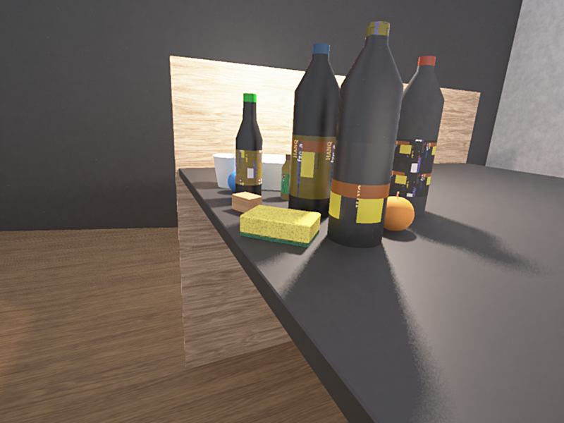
<question>What depth does the camera see the spot at (x=284, y=237) at (metres)? Leave out the unit.</question>
<answer>0.472</answer>
<question>Camera distance of the spot at (x=1, y=383) (metres)? Leave out the unit.</question>
<answer>1.243</answer>
<question>In terms of depth, which comes first from the camera: the bottle located at (x=249, y=149) or the spot at (x=304, y=312)?</question>
<answer>spot at (x=304, y=312)</answer>
<question>From where the camera stands, is the spot at (x=70, y=281) or the spot at (x=414, y=205) closer?</question>
<answer>spot at (x=414, y=205)</answer>
<question>What's farther from the viewpoint: the spot at (x=274, y=83) or the spot at (x=312, y=166)?</question>
<answer>spot at (x=274, y=83)</answer>
<question>Find the depth of the block located at (x=245, y=201). Report lengths in metres. Leave out the unit.</question>
<answer>0.610</answer>
<question>If you measured straight from the block located at (x=245, y=201) to the spot at (x=1, y=383) with a ruler, what would you get (metres)? Leave out the unit.</question>
<answer>1.408</answer>
